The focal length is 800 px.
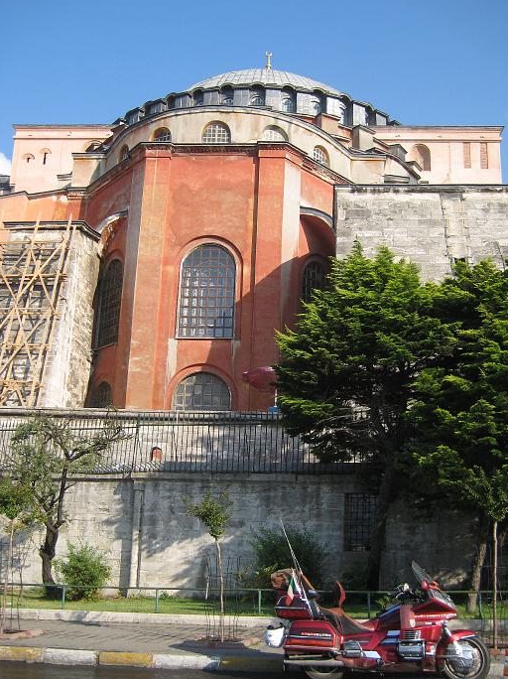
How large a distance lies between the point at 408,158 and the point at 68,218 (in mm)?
21782

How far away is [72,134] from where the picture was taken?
151 ft

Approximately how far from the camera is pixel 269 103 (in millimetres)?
35994

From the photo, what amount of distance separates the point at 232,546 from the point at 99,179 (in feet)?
58.2

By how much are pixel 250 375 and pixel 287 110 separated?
59.9ft

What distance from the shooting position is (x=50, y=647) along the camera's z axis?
9807 millimetres

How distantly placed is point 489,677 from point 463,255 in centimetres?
1594

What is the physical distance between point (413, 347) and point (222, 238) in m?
12.3

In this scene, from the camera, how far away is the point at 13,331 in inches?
958

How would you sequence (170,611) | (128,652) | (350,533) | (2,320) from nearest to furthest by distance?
(128,652), (170,611), (350,533), (2,320)

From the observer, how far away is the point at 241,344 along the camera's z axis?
80.4 feet

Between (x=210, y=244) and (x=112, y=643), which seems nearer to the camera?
(x=112, y=643)

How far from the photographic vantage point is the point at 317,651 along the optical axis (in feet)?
27.8

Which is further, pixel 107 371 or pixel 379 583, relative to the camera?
pixel 107 371

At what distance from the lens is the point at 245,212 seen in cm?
2567

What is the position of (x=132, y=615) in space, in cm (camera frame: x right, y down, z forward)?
(-187, 425, 1225)

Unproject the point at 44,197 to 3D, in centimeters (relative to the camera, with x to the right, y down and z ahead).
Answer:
(-815, -553, 3116)

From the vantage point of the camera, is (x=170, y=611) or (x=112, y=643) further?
(x=170, y=611)

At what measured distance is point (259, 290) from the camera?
2463 cm

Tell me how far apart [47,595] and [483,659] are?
9104mm

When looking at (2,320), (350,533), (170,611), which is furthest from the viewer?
(2,320)

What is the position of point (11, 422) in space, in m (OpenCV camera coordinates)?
(-5.60, 1.91, 18.44)

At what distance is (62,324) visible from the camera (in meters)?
24.6
